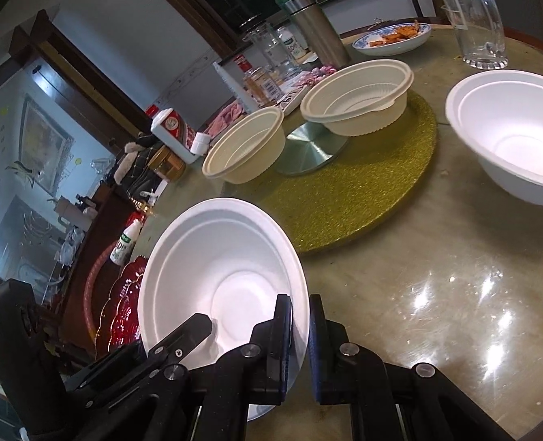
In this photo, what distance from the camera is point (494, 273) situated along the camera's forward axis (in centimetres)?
13.0

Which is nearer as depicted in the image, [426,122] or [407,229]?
[407,229]

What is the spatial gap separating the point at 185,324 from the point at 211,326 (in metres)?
0.022

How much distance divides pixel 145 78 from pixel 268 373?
218.4 cm

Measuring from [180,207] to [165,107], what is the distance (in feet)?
5.563

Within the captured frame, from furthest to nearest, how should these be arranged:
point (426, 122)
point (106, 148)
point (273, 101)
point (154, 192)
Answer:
1. point (106, 148)
2. point (154, 192)
3. point (273, 101)
4. point (426, 122)

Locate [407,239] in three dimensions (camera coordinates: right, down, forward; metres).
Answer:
(0.119, 0.015, 0.197)

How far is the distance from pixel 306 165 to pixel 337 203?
0.266ft

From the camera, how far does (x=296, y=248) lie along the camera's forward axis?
9.56 inches

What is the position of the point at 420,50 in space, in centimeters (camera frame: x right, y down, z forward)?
(29.7, -36.7, 36.1)

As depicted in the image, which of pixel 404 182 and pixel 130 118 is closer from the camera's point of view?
pixel 404 182

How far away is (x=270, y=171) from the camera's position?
1.154 feet

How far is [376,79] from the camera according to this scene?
28.2 centimetres

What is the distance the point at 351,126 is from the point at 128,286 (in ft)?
1.296

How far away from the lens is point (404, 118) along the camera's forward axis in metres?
0.254

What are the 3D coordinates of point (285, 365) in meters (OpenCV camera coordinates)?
(0.004, 0.049, 0.074)

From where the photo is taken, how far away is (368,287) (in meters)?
0.196

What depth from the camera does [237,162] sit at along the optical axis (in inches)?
11.79

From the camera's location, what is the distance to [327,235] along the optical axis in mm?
229

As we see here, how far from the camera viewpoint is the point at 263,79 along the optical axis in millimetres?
478

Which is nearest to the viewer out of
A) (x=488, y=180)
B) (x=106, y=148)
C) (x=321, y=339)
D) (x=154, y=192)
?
(x=321, y=339)

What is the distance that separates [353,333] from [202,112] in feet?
6.521

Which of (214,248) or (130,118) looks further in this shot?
(130,118)
